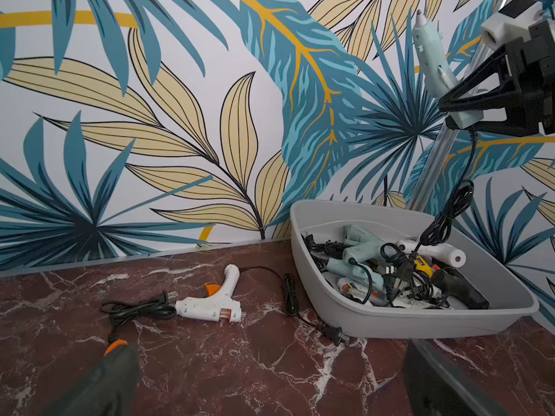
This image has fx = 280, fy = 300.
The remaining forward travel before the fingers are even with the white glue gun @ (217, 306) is 26 centimetres.
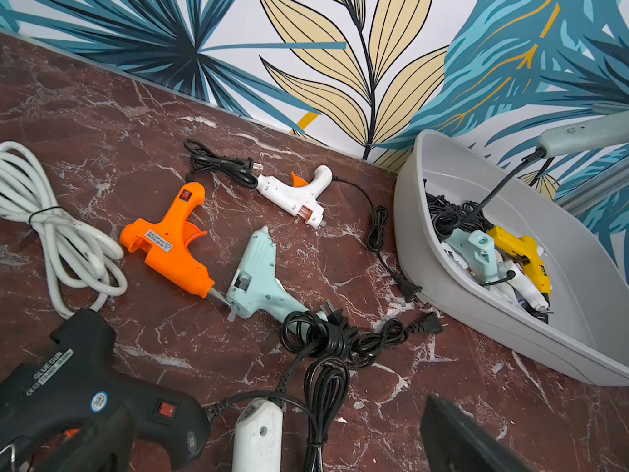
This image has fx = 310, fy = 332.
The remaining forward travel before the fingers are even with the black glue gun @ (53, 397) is 8 centimetres.
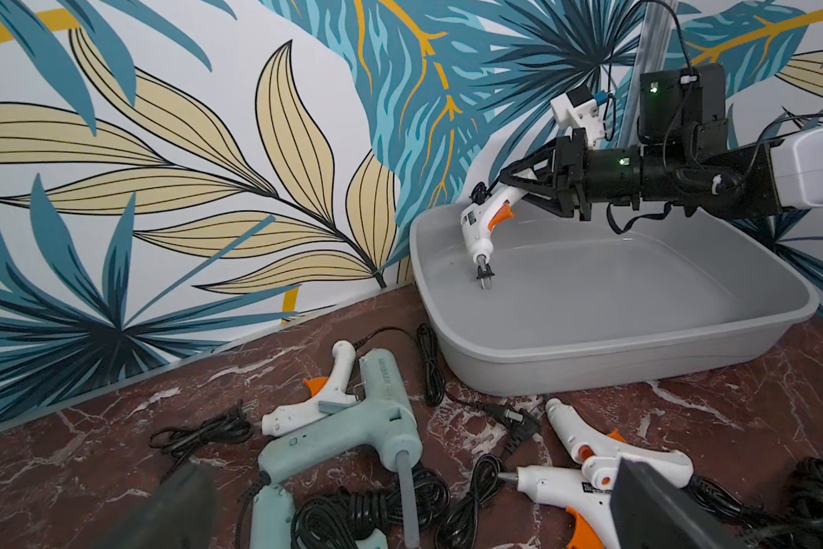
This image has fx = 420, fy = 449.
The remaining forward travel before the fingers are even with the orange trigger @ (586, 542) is 15 centimetres.
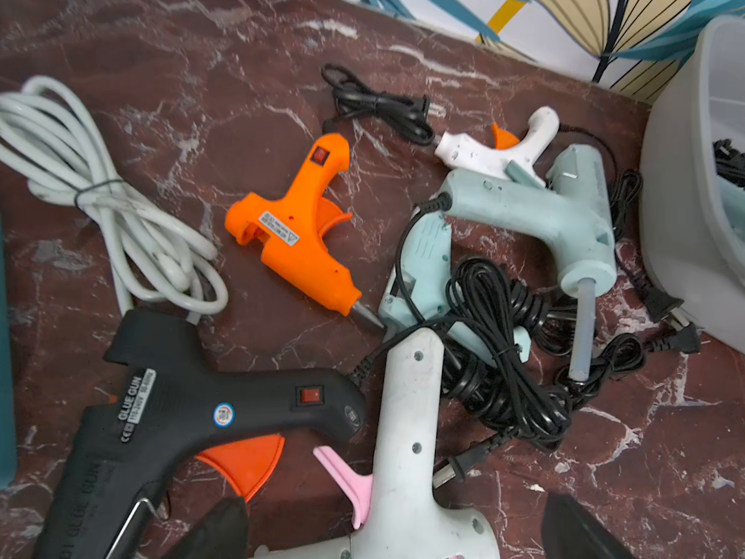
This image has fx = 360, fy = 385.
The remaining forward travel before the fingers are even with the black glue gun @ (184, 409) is 8 centimetres.
